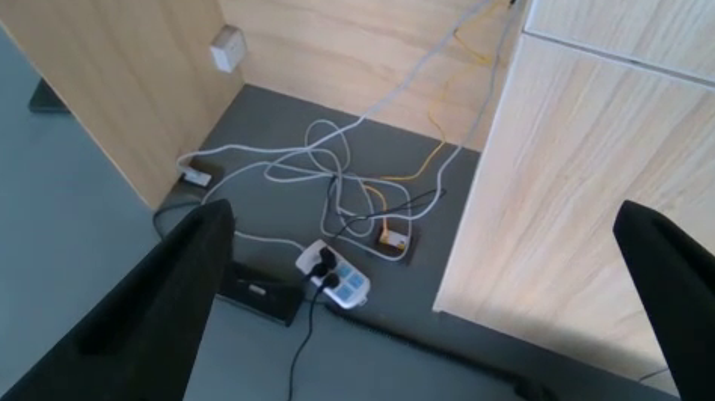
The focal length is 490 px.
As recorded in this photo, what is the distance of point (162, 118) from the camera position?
1.110m

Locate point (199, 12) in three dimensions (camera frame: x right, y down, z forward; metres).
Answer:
(-0.332, -0.397, 1.117)

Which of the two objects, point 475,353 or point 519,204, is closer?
point 519,204

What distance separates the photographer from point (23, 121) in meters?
1.295

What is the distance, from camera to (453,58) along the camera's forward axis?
1034 millimetres

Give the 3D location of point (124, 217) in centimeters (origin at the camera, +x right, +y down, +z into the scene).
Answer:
(-51.9, 4.0, 116.2)

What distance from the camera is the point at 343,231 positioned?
1129 mm

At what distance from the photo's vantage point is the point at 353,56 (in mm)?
1135

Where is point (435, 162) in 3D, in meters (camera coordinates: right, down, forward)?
(0.190, -0.094, 1.217)

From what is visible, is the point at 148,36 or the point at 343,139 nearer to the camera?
the point at 148,36

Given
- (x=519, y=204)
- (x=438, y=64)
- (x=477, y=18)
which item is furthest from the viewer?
(x=438, y=64)

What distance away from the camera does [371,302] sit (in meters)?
1.061

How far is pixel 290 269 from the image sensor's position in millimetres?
1092

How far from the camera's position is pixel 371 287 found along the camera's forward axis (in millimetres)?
1075

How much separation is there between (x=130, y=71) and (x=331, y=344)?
65.5 centimetres

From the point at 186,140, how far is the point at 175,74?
15.7cm

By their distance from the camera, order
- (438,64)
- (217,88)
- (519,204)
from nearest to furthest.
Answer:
(519,204)
(438,64)
(217,88)

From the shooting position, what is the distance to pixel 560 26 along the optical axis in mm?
415

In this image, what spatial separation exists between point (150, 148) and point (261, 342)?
0.474 metres

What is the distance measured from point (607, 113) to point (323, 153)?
82.5cm

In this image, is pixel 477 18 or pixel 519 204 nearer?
pixel 519 204

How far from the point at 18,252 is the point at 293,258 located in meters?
0.584

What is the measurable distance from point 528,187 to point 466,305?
39.5 centimetres
